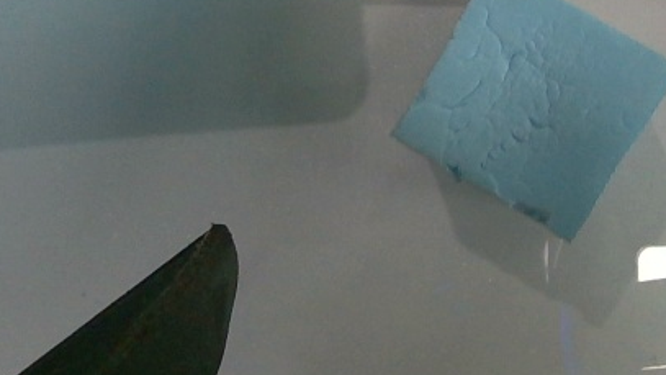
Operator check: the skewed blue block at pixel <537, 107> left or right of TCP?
right
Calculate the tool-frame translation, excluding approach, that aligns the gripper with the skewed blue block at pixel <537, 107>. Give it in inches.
0.8 in to the right and 0.8 in down
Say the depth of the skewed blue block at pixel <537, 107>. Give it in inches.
7.2 in
